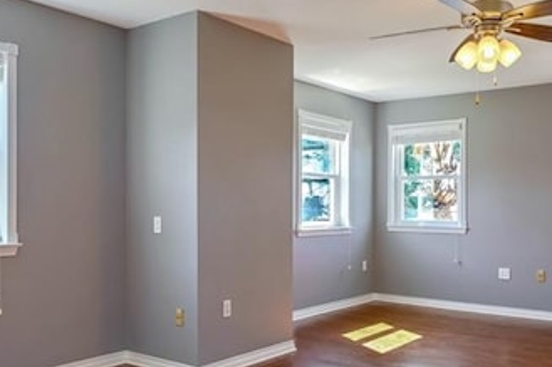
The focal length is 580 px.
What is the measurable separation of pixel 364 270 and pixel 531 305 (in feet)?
6.40

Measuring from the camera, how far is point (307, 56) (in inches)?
200

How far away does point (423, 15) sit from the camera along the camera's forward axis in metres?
3.91

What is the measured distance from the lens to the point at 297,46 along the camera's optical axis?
478 centimetres

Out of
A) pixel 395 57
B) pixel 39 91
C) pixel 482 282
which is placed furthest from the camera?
pixel 482 282

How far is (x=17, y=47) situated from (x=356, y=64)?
2731mm

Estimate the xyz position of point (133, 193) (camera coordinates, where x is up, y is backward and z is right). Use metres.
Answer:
(-0.08, -4.45, -1.04)

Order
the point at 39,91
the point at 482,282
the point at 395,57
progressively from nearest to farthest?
the point at 39,91, the point at 395,57, the point at 482,282

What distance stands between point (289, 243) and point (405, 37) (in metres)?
1.84

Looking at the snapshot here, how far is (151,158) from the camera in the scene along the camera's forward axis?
4.33m

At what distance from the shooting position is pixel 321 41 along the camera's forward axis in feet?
15.1

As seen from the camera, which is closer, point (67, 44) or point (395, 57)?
point (67, 44)

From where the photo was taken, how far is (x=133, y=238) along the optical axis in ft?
14.5

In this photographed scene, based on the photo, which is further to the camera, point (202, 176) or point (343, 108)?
point (343, 108)

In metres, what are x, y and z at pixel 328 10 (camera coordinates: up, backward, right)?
(1.14, -3.91, 0.35)

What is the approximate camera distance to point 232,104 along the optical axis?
4283 mm

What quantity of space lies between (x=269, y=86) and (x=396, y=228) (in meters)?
3.08

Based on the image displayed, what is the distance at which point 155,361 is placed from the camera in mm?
4245

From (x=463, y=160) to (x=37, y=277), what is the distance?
4513mm

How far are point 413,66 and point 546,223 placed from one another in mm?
2219

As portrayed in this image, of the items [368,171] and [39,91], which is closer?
[39,91]

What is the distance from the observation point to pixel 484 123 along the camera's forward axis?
632cm

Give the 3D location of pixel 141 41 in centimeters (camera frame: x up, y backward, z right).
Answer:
(103, -443, -96)
